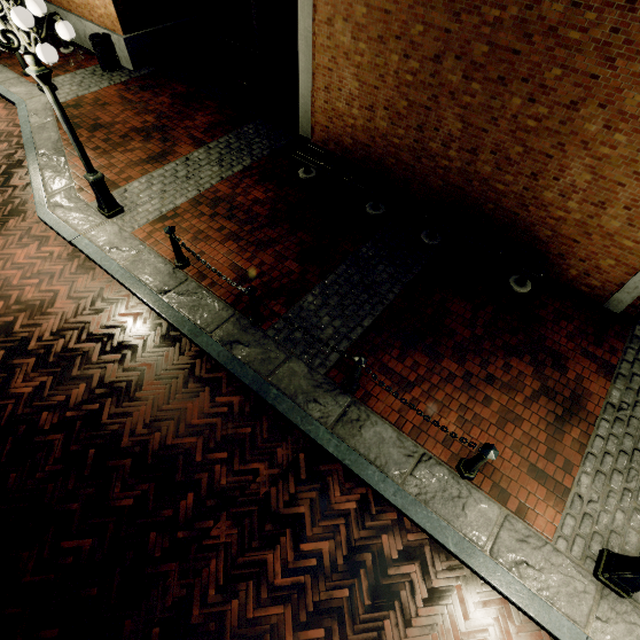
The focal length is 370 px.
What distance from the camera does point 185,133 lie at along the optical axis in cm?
992

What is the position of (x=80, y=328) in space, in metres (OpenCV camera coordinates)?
(-4.06, 0.16, 6.35)

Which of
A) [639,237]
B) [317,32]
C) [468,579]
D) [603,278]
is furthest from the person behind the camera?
[317,32]

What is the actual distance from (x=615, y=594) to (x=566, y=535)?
2.39ft

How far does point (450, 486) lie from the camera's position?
4865 millimetres

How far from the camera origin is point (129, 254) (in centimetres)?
723

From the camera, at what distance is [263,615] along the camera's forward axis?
412 centimetres

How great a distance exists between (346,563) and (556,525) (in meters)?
2.79

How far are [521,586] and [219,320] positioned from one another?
18.5 ft

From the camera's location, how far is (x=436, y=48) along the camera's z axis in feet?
20.4

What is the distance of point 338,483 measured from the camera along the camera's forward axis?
4.99 m

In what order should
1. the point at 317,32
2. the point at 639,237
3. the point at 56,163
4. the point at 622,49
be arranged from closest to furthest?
1. the point at 622,49
2. the point at 639,237
3. the point at 317,32
4. the point at 56,163

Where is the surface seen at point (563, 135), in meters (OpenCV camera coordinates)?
(3.84, -2.89, 5.78)

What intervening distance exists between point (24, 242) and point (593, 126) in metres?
10.3

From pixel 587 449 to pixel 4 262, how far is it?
10564 millimetres

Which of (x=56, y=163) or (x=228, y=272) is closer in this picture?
(x=228, y=272)

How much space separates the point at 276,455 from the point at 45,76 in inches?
265

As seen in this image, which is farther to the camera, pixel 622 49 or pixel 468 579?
pixel 622 49

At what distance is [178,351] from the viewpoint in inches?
242

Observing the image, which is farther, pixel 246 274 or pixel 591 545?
pixel 246 274

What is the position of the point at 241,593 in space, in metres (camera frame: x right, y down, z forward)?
(-0.92, 3.22, 4.23)

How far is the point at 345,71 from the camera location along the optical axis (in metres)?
7.51

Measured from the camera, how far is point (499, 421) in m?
5.47
